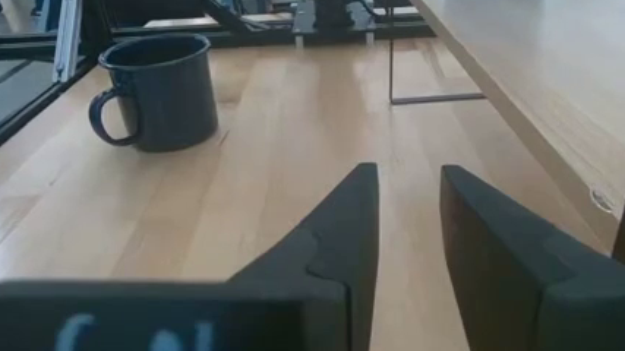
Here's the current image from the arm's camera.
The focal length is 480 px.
1. Which half, top or bottom, does the black mug occupy after the frame is given a three-quarter turn anticlockwise?
top
2. Would the NumPy slice img[:, :img.shape[1] // 2] include the black mug?
yes
